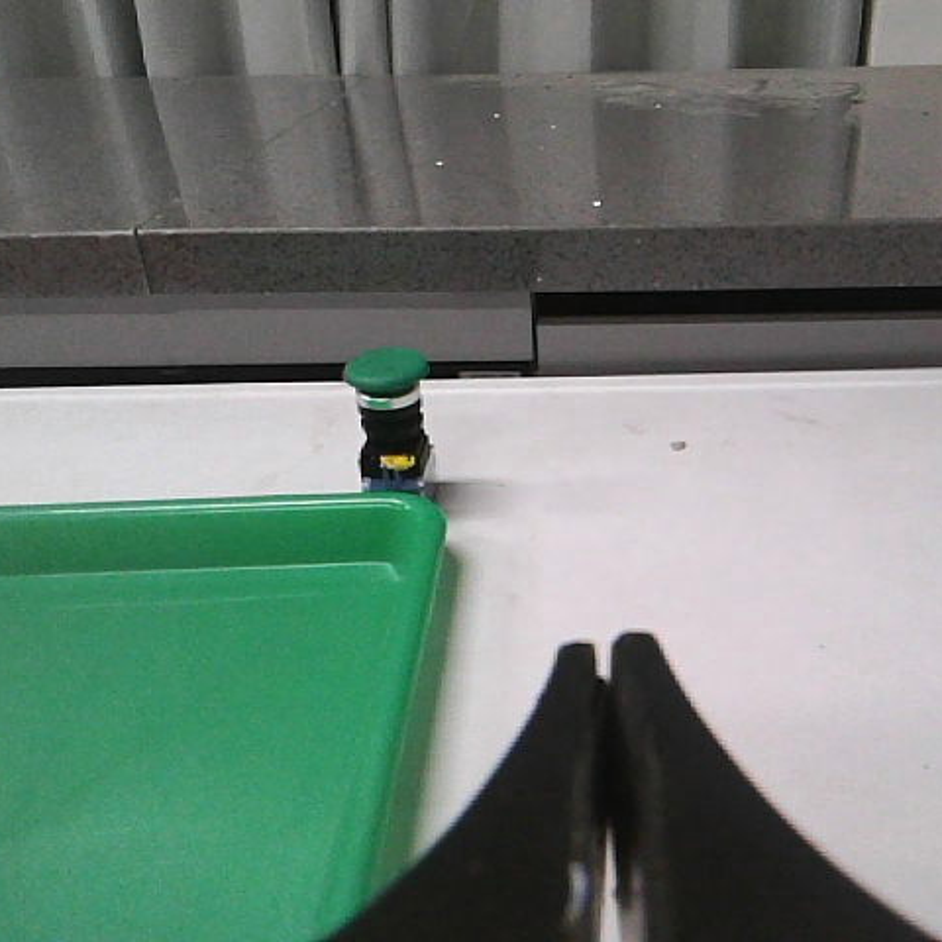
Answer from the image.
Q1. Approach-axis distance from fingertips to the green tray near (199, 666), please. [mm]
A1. In the gripper's forward direction, the gap from the tips to the green tray near (199, 666) measures 220 mm.

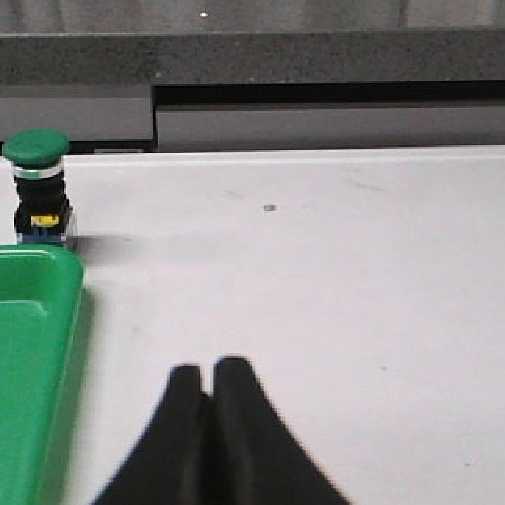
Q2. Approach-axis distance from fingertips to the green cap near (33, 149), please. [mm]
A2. In the gripper's forward direction, the gap from the tips to the green cap near (33, 149) measures 316 mm.

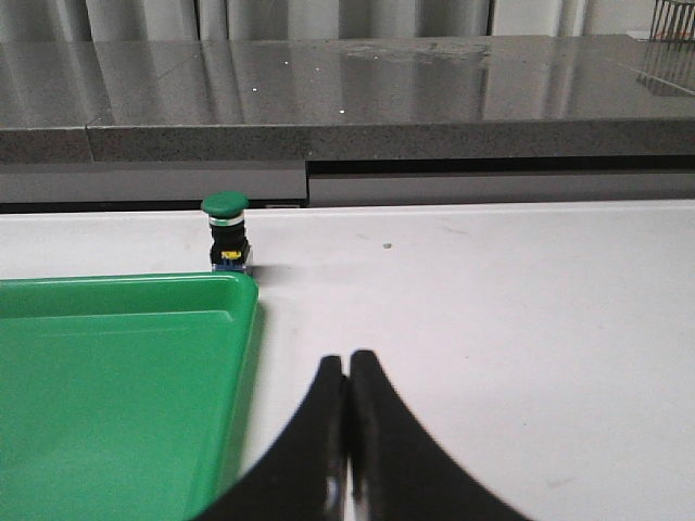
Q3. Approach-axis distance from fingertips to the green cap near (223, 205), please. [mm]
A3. In the gripper's forward direction, the gap from the tips to the green cap near (223, 205) measures 315 mm.

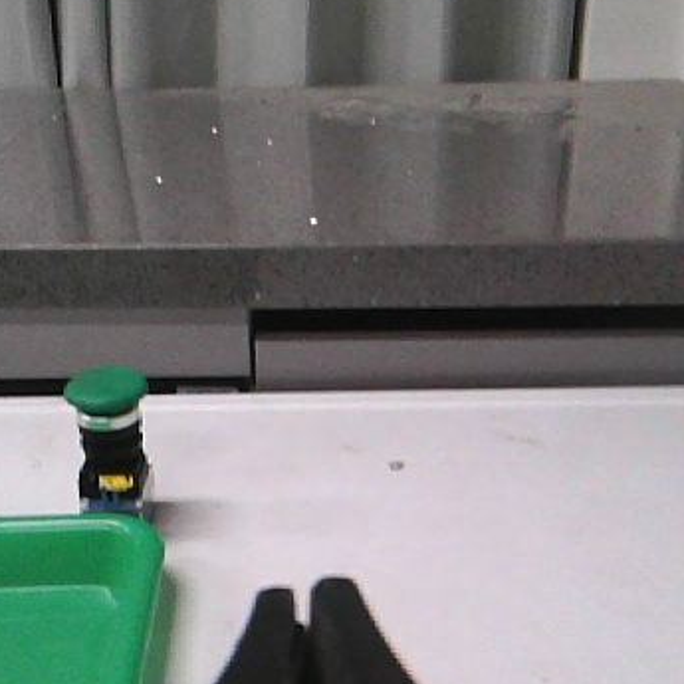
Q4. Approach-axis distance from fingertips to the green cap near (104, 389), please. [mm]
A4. In the gripper's forward direction, the gap from the tips to the green cap near (104, 389) measures 313 mm.

